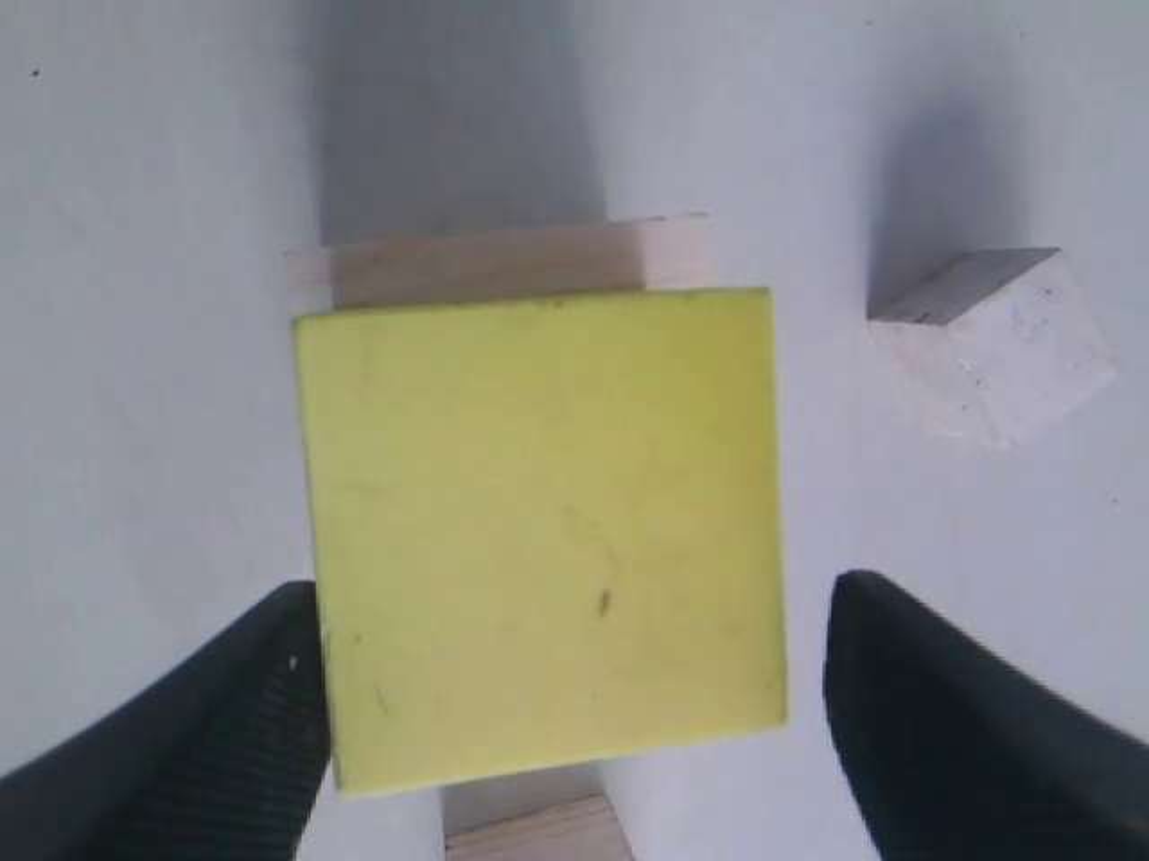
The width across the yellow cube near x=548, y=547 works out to 5.9 cm.
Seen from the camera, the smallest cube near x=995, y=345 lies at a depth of 23.2 cm.
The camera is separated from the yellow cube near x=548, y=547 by 11.1 cm.
